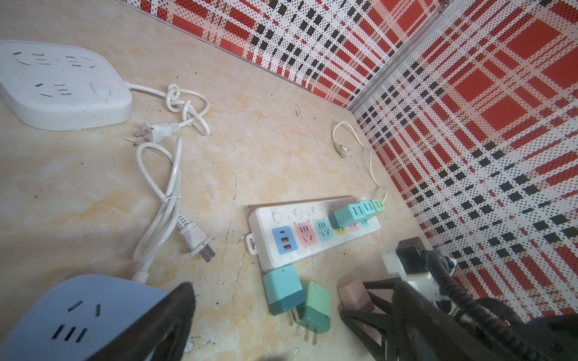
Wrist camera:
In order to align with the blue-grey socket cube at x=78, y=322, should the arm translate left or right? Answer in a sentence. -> The side of the gripper that the blue-grey socket cube at x=78, y=322 is on is the left.
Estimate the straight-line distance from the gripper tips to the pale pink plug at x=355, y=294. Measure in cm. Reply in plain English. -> Straight-line range from the fingertips to the pale pink plug at x=355, y=294: 25.7 cm.
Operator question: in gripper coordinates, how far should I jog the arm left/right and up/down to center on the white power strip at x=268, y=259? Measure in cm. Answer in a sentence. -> In the tool frame, pointing the fingers straight at the white power strip at x=268, y=259 calls for a shift of 2.9 cm to the left and 11.2 cm down.
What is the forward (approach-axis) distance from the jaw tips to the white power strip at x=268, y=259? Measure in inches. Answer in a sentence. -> In the pointing direction, the distance still to close between the jaws and the white power strip at x=268, y=259 is 4.8 in.
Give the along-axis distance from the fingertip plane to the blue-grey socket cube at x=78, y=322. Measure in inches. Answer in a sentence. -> Ignoring sideways offset, the blue-grey socket cube at x=78, y=322 is ahead of the fingertips along the tool axis by 0.8 in.
